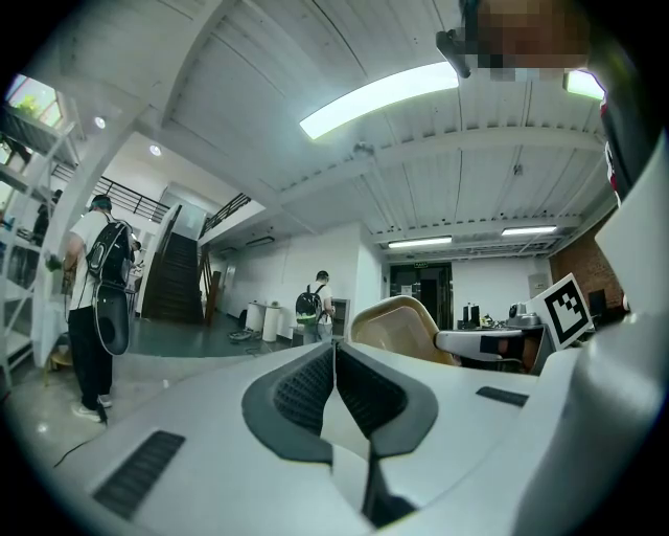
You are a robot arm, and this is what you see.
> What's the distance between pixel (250,306) and pixel (316,185) in feet? Just the number.
10.6
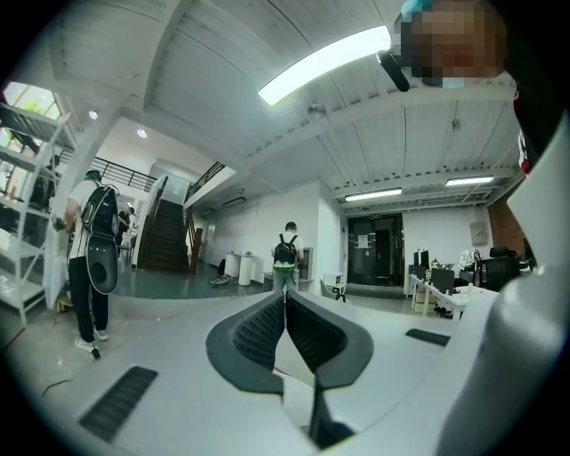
> What's the distance between pixel (378,150) and pixel (342,183) in feet? Just the number.
4.3
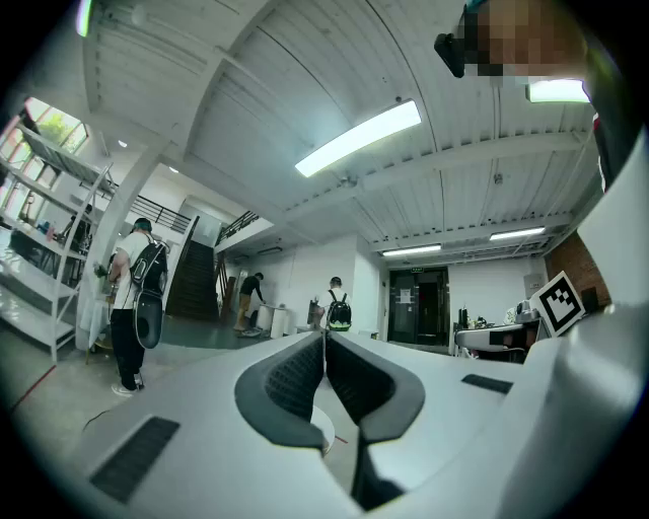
> What's the distance between pixel (431,201) and pixel (421,342) in feet? Just the number.
15.0
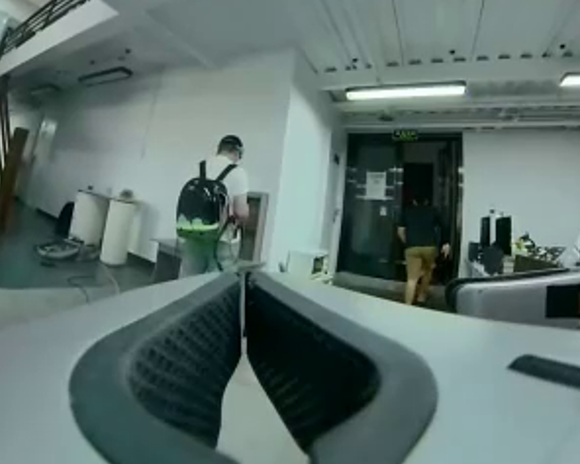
> What's the distance between pixel (159,77) and pixel (69,138) in feet? Just the number.
8.3
